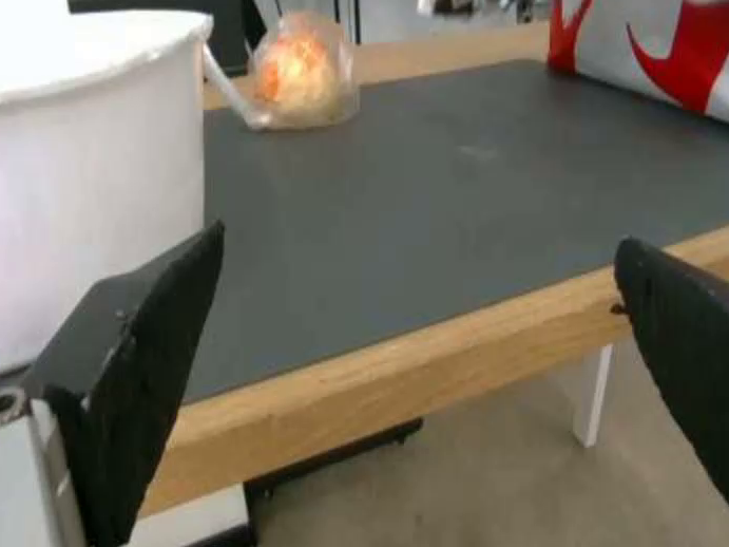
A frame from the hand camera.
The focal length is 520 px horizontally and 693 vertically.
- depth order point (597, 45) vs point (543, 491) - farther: point (543, 491)
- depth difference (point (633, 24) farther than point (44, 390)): 0.358 meters
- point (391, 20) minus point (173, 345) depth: 3.055 meters
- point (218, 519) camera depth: 1.104 meters
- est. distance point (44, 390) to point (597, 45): 0.530 meters
